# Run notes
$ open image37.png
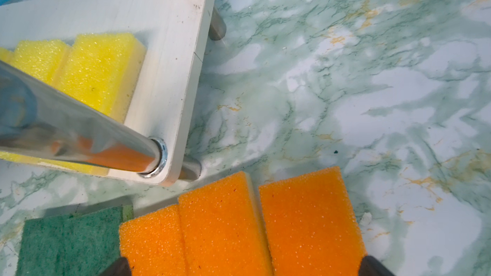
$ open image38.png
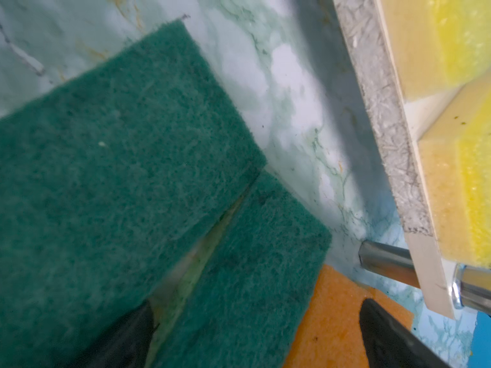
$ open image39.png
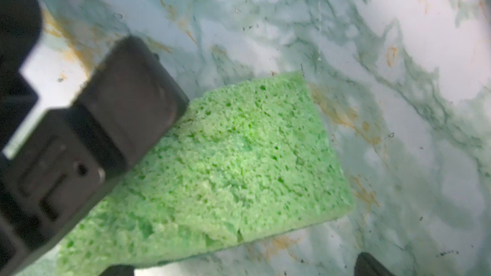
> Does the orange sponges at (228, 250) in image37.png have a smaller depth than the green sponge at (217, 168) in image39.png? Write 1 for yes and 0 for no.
0
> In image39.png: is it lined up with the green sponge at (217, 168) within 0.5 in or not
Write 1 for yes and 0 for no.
0
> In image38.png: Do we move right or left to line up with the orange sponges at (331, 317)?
Right.
